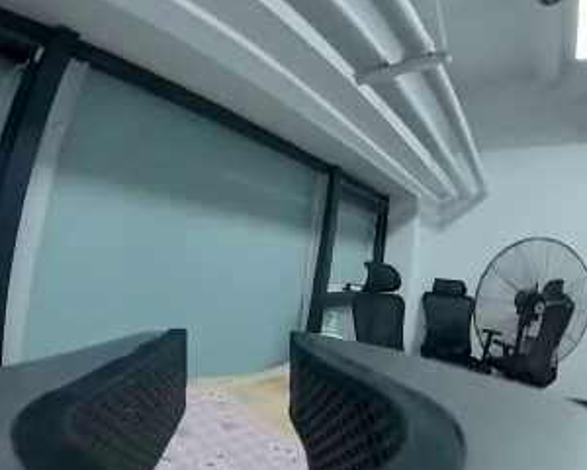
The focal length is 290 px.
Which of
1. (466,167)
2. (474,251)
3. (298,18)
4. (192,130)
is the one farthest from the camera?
(474,251)

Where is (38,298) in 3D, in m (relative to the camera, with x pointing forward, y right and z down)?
(0.796, -0.852, 0.255)

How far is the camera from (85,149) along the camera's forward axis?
851 millimetres

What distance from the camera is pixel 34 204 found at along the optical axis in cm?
73.7

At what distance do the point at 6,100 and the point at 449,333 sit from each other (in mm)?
3337

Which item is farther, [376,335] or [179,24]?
[376,335]

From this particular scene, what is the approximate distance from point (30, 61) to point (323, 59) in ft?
3.674

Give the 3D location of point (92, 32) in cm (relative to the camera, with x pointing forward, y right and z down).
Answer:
(67.0, -63.3, -63.6)

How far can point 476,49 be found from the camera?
7.632ft

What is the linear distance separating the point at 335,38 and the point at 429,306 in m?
2.492

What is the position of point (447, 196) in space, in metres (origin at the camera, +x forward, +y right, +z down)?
(3.176, 1.723, -0.380)

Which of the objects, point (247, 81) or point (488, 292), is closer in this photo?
point (247, 81)

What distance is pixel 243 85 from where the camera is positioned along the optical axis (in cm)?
100.0

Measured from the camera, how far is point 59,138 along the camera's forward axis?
2.493ft

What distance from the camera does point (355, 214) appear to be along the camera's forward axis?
7.428 feet

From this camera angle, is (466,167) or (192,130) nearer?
(192,130)

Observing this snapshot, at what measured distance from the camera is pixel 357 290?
2.334 metres

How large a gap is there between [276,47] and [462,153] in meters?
1.574

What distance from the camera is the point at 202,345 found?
1.356m

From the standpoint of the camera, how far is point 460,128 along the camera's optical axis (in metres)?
1.565

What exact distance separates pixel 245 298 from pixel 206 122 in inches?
35.59

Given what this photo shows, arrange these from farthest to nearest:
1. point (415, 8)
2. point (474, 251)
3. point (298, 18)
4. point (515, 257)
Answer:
point (474, 251) → point (415, 8) → point (515, 257) → point (298, 18)

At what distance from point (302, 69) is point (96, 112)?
0.870m
